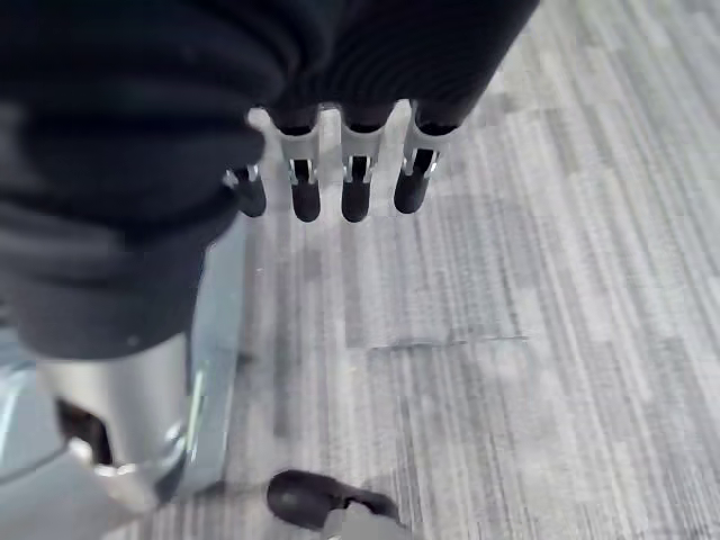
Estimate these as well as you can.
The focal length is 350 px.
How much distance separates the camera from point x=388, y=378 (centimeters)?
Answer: 53.0 centimeters.
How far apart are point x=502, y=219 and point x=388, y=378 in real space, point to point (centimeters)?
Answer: 33.2 centimeters.
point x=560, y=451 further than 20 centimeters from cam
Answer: Yes.
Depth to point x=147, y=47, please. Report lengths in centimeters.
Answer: 4.9 centimeters.
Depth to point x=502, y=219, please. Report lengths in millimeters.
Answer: 603 millimeters.
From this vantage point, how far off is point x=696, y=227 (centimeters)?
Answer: 56.5 centimeters.
